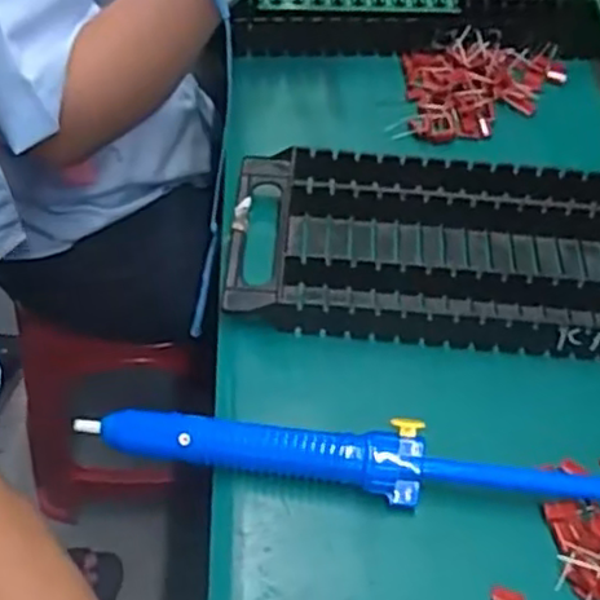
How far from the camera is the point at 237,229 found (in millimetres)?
522

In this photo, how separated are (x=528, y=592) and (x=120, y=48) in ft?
1.347

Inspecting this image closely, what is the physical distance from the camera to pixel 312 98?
0.641 meters

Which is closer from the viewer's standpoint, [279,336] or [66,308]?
[279,336]

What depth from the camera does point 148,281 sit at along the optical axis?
2.500 ft

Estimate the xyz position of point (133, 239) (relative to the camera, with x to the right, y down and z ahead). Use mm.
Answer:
(-160, -57, 753)

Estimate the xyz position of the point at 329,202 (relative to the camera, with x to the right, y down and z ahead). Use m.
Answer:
(0.019, -0.067, 0.554)

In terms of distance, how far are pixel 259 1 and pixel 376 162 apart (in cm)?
20.4

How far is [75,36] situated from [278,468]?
31.3 centimetres

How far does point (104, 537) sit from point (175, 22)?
0.785 meters

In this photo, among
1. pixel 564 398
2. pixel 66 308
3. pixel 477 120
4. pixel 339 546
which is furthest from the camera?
pixel 66 308

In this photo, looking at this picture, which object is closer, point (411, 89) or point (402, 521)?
point (402, 521)

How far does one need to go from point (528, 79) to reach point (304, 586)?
0.455m

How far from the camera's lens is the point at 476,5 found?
0.684 m

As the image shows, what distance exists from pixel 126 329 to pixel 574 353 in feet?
1.620

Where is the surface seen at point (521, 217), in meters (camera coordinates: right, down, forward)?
(0.147, -0.054, 0.546)

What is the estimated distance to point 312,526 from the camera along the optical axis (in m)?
0.419

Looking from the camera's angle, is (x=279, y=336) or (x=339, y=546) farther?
(x=279, y=336)

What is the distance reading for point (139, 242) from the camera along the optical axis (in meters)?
0.753

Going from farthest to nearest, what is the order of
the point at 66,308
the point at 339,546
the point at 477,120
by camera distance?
the point at 66,308, the point at 477,120, the point at 339,546

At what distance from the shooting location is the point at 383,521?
0.427 metres

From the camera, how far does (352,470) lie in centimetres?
42.0

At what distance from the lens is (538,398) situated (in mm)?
495
